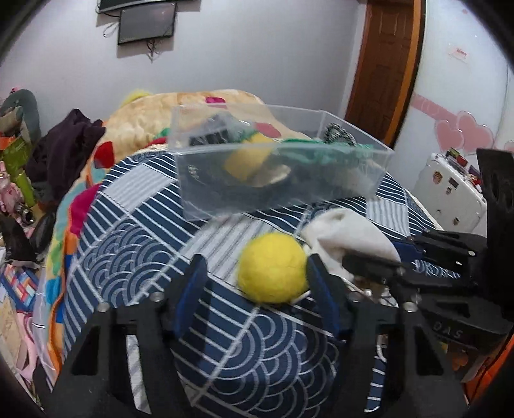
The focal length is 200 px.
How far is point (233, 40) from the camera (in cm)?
110.5
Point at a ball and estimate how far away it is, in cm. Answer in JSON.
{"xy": [272, 267], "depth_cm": 11.4}
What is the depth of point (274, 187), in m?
0.182
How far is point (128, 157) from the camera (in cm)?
26.2
